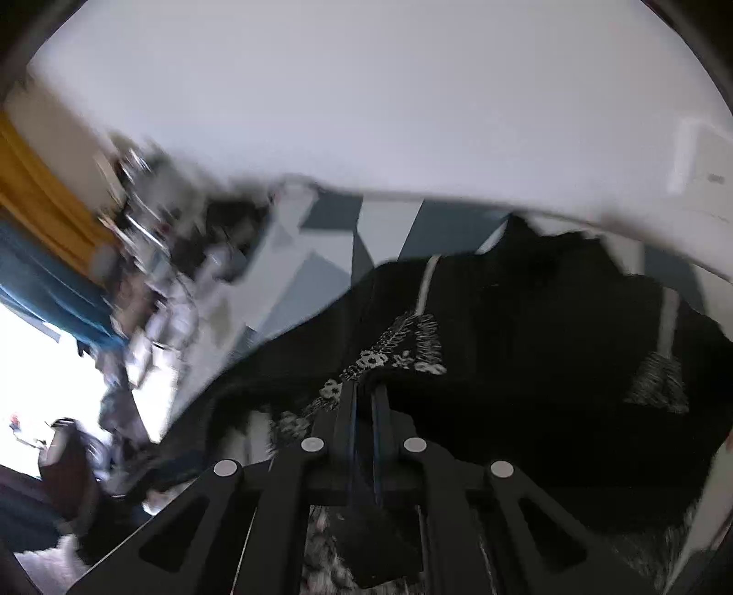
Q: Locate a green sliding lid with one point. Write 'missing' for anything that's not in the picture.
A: missing
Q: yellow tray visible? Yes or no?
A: No
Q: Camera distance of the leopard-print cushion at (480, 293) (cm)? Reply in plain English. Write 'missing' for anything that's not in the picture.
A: missing
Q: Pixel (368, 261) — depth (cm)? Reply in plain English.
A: From where the picture was taken, pixel (368, 261) is about 32.5 cm away.
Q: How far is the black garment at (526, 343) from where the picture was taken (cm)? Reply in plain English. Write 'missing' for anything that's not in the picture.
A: The image puts the black garment at (526, 343) at a depth of 16.9 cm.
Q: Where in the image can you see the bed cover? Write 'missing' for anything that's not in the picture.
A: (321, 243)
